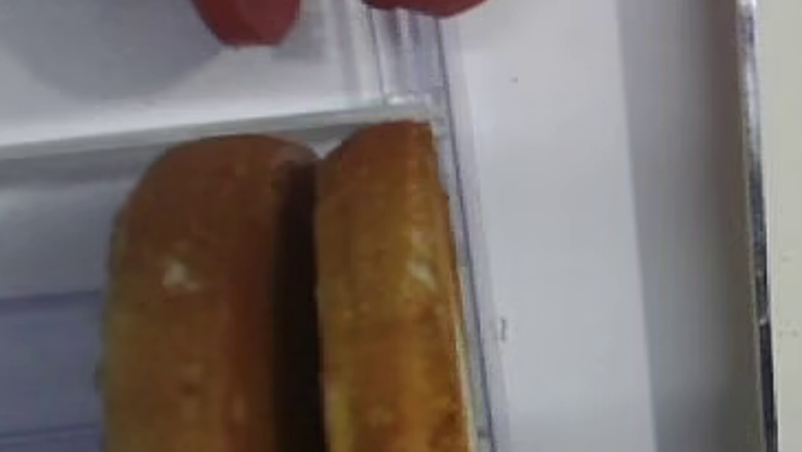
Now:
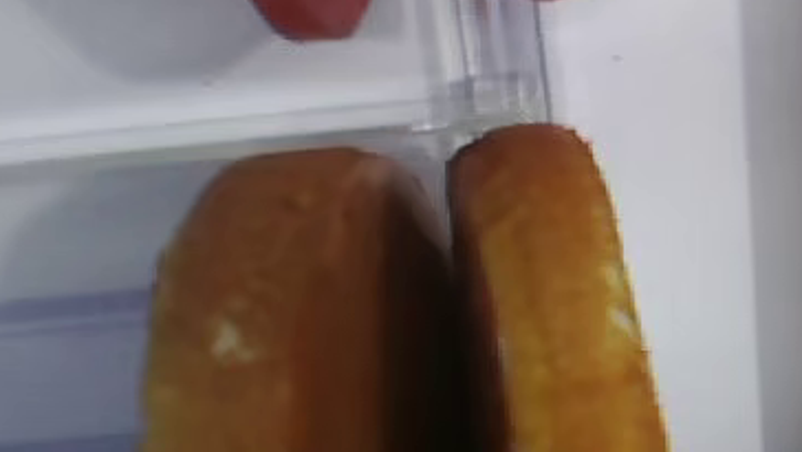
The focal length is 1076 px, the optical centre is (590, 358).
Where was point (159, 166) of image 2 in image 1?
[107, 174]
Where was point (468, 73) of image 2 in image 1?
[383, 92]
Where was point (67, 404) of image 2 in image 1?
[17, 394]
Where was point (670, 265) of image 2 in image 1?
[566, 258]
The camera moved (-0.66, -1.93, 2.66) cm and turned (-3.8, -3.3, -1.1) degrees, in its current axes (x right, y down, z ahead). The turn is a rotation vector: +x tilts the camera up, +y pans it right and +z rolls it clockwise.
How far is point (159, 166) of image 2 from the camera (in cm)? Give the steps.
Match in image 1: (107, 174)
Lens distortion: small
Corrected for the turn = (107, 174) rotated by (3.8, 3.3, 1.1) degrees = (178, 96)
Disparity in y = 96 − 166 = -70 px
Pixels from centre = 96 − 358 = -262 px
Depth = (focal length × move down − pixels from centre × move ahead) ÷ disparity = (1076 × (-1.93) − (-262) × 2.66) ÷ (-70) = (-2076.68 − (-696.92)) ÷ (-70) = -1379.76 ÷ (-70) = 19.7 cm
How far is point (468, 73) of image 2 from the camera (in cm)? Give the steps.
Match in image 1: (383, 92)
Lens distortion: small
Corrected for the turn = (383, 92) rotated by (3.8, 3.3, 1.1) degrees = (449, 14)
Disparity in y = 14 − 73 = -59 px
Pixels from centre = 14 − 358 = -344 px
Depth = (focal length × move down − pixels from centre × move ahead) ÷ disparity = (1076 × (-1.93) − (-344) × 2.66) ÷ (-59) = (-2076.68 − (-915.04)) ÷ (-59) = -1161.64 ÷ (-59) = 19.7 cm
